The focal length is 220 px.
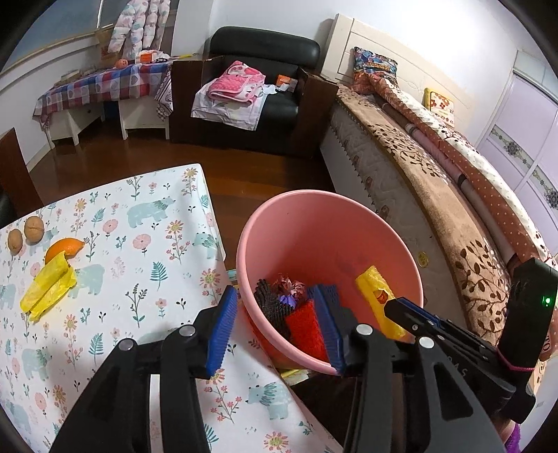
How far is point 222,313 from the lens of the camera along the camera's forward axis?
8.8cm

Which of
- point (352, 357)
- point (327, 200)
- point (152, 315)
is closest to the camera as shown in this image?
point (352, 357)

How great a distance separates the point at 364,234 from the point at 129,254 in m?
0.310

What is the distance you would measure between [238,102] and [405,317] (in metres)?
1.127

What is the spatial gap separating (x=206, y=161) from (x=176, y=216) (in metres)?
0.992

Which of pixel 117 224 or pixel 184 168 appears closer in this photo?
pixel 117 224

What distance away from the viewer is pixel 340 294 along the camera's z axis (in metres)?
0.365

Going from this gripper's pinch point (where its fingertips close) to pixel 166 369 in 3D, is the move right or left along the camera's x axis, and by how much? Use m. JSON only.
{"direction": "left", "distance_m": 0.035}

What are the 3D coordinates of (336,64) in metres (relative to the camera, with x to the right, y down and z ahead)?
(0.452, -1.305, 1.200)

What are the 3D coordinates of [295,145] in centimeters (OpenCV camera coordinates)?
(10.8, -53.7, 118.8)

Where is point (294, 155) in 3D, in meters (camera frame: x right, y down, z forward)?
(0.106, -0.493, 1.252)

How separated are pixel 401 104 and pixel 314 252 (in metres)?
1.029

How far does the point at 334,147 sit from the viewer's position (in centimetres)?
103.4

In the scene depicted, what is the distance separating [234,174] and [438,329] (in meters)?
1.108

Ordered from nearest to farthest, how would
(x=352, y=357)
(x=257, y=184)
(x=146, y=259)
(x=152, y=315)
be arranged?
(x=352, y=357), (x=152, y=315), (x=146, y=259), (x=257, y=184)

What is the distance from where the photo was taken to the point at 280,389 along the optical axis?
0.149m

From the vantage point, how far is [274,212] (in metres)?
0.251

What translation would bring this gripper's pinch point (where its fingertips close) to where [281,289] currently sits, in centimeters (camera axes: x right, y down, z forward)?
(0.7, 5.6, 23.1)

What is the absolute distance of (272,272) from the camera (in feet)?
1.191

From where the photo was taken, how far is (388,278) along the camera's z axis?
0.894 feet

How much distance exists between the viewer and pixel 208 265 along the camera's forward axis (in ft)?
0.689

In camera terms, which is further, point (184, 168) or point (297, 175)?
point (297, 175)

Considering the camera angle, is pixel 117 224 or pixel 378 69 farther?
pixel 378 69

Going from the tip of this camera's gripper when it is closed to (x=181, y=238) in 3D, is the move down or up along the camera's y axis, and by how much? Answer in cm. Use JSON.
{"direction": "up", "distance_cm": 3.2}

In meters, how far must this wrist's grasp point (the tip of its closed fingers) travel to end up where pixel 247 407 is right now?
0.112

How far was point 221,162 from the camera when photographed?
112.7 cm

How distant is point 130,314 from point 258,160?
1.156m
